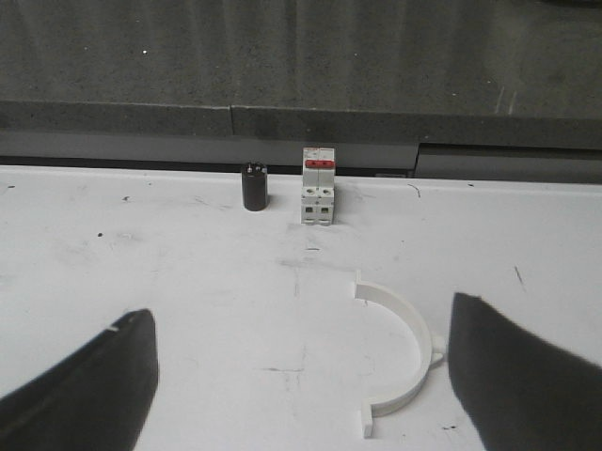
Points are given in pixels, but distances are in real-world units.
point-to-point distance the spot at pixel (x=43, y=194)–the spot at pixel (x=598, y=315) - 61.1 cm.
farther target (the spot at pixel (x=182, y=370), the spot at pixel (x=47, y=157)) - The spot at pixel (x=47, y=157).
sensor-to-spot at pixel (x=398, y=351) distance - 40.2 cm.
